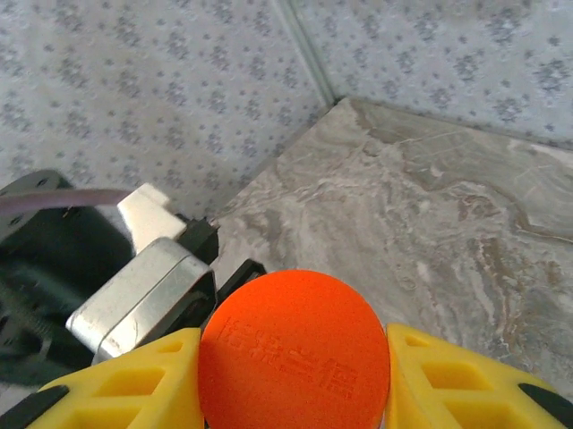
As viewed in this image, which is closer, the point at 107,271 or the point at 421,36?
the point at 107,271

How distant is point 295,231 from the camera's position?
61.4cm

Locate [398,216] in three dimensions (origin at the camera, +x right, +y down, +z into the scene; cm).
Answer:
(16.9, 0.3, 53.1)

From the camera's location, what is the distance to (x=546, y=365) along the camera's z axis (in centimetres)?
33.7

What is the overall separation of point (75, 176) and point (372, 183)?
54.3 centimetres

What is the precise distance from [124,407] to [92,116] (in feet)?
2.246

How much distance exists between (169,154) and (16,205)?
2.036 ft

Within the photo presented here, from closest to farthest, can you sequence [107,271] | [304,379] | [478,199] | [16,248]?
1. [304,379]
2. [16,248]
3. [107,271]
4. [478,199]

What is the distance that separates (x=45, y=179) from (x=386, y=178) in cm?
50.9

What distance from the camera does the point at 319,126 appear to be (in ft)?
2.603

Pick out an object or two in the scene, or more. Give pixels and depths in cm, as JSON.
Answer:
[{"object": "corner post", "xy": [309, 49], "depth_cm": 78.1}, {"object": "round orange cap", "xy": [294, 349], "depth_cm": 8.0}]

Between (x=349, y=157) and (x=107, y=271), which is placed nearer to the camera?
(x=107, y=271)

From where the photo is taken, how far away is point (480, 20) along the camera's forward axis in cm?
45.3

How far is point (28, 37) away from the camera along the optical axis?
1.760ft

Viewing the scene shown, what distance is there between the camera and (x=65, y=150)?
62.2cm

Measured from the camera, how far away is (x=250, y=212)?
712 millimetres

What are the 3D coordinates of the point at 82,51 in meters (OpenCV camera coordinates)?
(-0.343, -0.274, 0.579)

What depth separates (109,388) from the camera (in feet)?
0.218
